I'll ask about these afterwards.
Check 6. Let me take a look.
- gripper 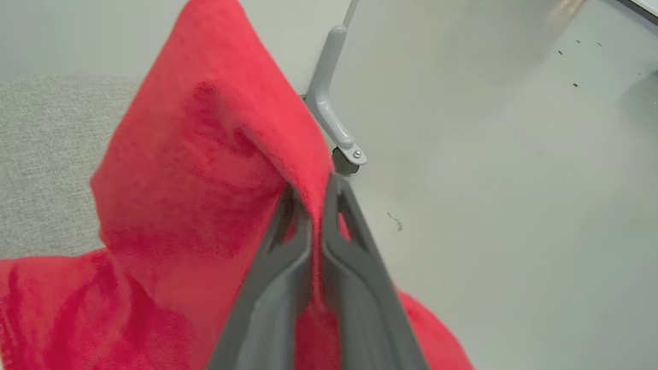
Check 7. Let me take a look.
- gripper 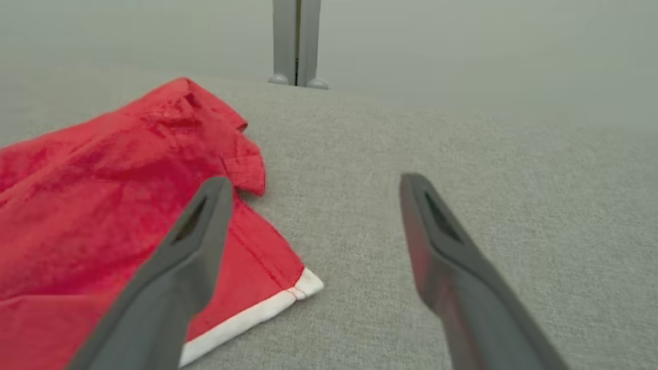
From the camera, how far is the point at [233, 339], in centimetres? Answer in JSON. {"result_cm": 20}
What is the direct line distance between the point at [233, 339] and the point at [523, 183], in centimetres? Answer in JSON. {"result_cm": 23}
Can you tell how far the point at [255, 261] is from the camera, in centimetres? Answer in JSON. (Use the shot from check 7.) {"result_cm": 23}
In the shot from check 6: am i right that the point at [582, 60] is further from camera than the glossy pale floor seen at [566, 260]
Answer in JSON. {"result": true}
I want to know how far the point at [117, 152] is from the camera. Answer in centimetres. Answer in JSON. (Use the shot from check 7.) {"result_cm": 22}
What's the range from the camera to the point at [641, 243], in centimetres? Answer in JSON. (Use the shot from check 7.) {"result_cm": 28}
